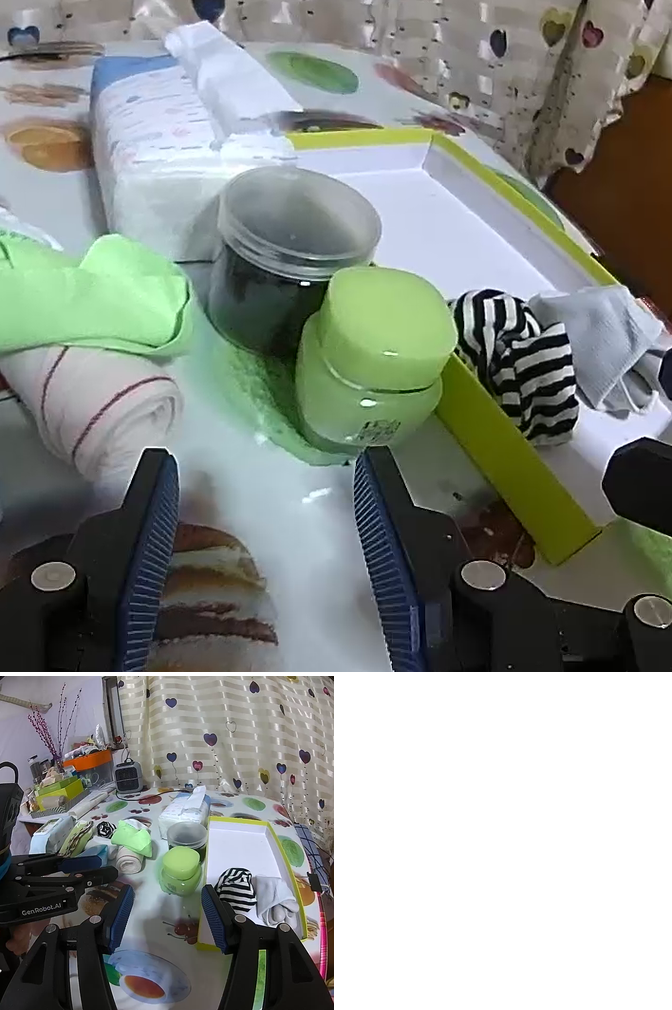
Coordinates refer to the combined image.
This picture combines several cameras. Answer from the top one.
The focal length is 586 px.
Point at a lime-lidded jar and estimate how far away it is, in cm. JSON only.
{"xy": [372, 360], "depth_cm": 19.3}
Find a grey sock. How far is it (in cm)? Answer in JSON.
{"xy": [604, 333], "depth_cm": 25.4}
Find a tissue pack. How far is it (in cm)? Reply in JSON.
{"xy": [169, 143], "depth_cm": 25.4}
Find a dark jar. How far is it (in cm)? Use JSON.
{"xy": [289, 257], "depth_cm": 22.3}
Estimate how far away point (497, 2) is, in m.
0.766
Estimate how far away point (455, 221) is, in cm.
37.9
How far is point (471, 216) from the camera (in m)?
0.390
